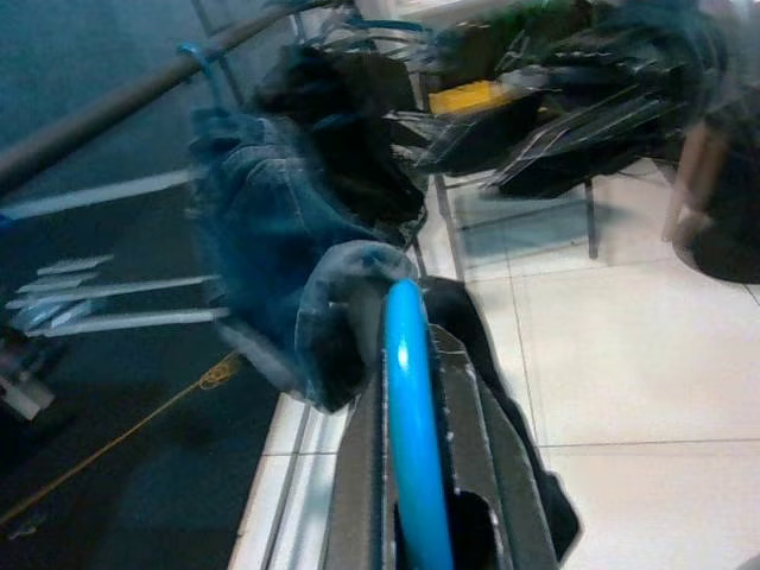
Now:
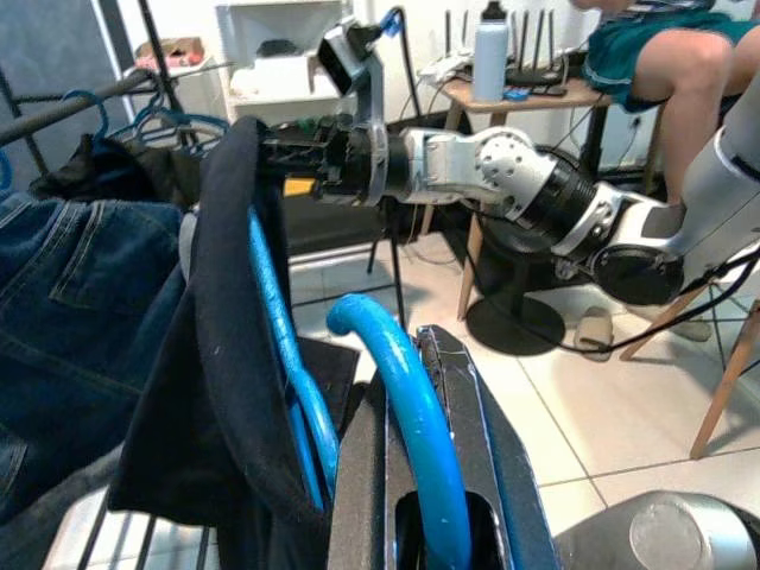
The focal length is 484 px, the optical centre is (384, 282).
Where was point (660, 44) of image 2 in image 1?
out of view
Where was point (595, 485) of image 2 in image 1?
out of view
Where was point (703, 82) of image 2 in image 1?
out of view
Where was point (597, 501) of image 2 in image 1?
out of view
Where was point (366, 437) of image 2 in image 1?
on the gripper
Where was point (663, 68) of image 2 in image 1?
out of view
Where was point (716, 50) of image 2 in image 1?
out of view
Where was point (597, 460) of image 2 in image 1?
out of view
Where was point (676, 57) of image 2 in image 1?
out of view
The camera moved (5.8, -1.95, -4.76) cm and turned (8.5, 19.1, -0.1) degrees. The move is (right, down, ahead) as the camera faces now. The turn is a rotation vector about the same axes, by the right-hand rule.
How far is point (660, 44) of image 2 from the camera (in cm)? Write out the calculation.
In image 1: out of view, so can't triangulate
Depth ≈ 114.0 cm
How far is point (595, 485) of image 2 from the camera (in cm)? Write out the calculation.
In image 1: out of view, so can't triangulate
Depth ≈ 105.4 cm
